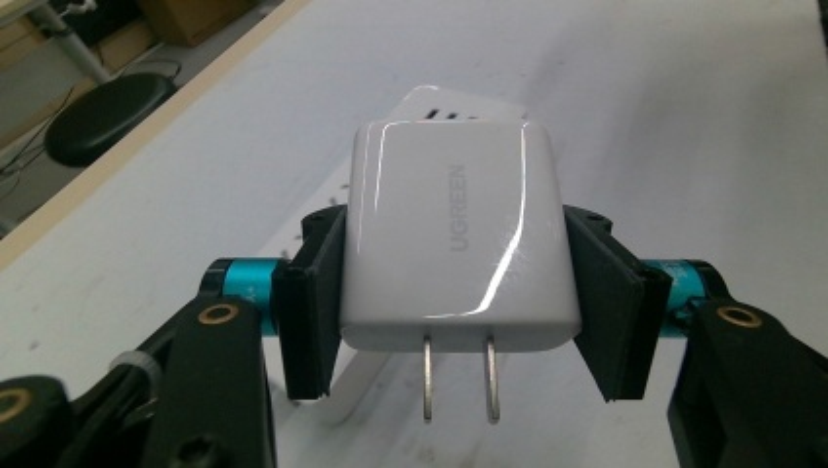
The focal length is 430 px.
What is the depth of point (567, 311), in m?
0.09
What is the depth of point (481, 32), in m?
0.40
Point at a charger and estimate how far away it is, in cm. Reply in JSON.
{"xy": [457, 283], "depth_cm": 8.7}
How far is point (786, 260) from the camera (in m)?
0.20
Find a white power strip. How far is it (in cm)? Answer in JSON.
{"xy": [432, 102], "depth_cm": 28.8}
